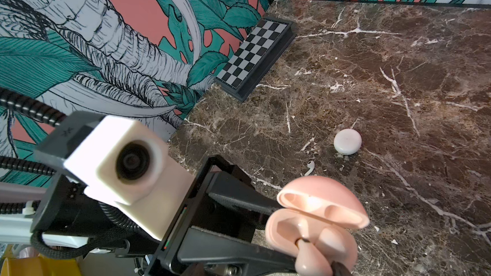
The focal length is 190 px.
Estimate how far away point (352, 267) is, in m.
0.097
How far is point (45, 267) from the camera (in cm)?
50.8
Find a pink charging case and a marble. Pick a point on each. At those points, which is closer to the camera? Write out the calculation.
Pink charging case: pixel (305, 230), depth ~ 10.1 cm
Marble: pixel (421, 76), depth ~ 36.9 cm
Depths: 10.1 < 36.9
Closer to the camera: pink charging case
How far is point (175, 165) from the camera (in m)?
0.144
